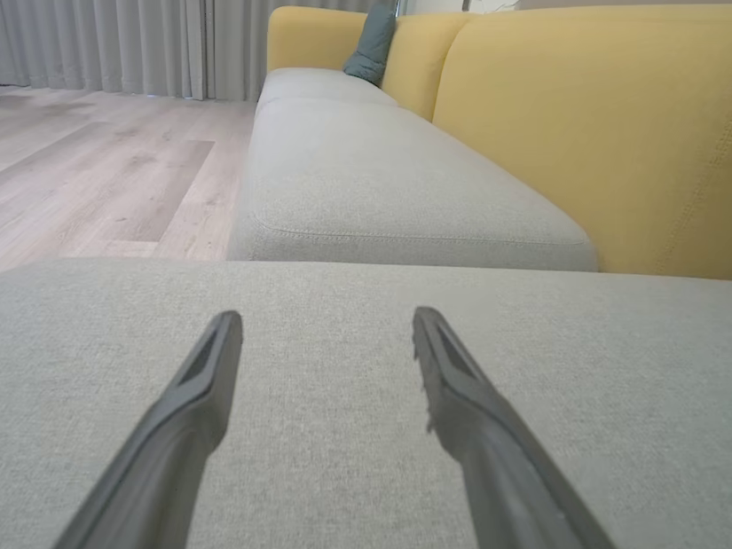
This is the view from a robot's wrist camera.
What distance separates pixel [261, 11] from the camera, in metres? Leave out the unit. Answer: 3.234
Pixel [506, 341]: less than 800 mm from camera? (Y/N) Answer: Y.
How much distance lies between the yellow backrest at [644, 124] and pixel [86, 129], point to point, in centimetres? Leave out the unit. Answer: 251.4
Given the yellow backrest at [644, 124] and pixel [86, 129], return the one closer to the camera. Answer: yellow backrest at [644, 124]
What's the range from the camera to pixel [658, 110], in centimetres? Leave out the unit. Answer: 66.0
